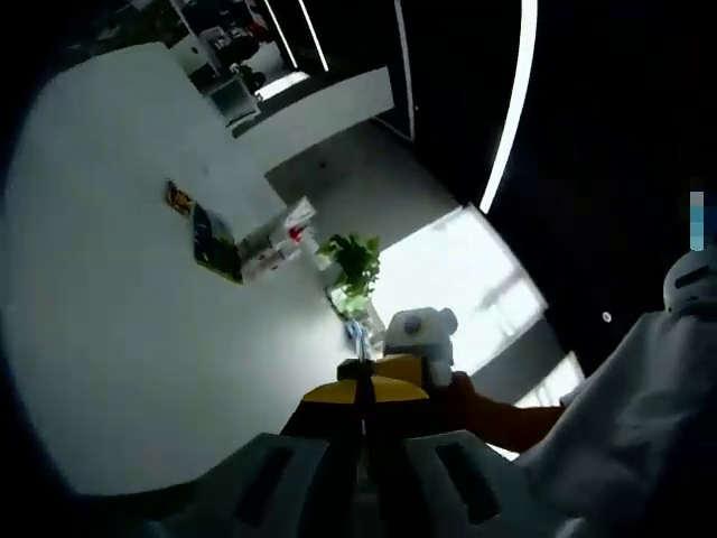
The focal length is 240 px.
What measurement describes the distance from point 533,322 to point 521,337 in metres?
0.267

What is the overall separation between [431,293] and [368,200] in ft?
4.941

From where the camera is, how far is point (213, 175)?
48.3 centimetres

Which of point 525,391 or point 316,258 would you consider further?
point 525,391

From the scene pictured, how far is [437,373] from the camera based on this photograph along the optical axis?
17.2 cm

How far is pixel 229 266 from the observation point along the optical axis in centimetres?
37.1

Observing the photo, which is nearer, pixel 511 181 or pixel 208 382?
pixel 208 382

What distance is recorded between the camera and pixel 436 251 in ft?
9.203

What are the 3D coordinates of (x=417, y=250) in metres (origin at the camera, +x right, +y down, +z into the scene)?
(0.659, -0.228, 2.839)

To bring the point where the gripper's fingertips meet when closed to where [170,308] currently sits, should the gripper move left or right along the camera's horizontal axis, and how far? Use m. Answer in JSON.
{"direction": "left", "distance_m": 0.211}

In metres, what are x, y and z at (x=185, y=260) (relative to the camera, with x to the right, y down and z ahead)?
(-0.247, -0.012, 0.263)

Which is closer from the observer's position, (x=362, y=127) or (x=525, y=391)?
(x=525, y=391)

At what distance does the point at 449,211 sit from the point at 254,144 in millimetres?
2638

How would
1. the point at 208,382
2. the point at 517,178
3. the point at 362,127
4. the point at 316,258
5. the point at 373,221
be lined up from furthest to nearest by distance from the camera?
1. the point at 362,127
2. the point at 373,221
3. the point at 517,178
4. the point at 316,258
5. the point at 208,382

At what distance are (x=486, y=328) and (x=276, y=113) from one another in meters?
3.460

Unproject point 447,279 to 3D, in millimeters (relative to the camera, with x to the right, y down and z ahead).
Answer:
(988, 122, 2661)

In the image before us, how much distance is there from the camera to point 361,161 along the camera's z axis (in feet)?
11.185

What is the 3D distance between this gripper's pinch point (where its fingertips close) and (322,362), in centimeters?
48.9

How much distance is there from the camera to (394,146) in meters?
3.477

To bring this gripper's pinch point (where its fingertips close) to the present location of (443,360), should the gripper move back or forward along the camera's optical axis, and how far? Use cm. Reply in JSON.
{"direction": "forward", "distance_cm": 10.8}

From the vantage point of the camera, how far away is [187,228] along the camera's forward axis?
299 millimetres

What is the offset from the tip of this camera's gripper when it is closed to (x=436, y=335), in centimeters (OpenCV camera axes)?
(8.1, 2.1, 11.6)

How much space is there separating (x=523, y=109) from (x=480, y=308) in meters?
2.115

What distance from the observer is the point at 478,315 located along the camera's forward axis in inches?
96.49

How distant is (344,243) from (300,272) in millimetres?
429

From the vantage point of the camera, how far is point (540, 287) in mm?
2399

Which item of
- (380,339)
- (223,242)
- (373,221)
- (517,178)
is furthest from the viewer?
(373,221)
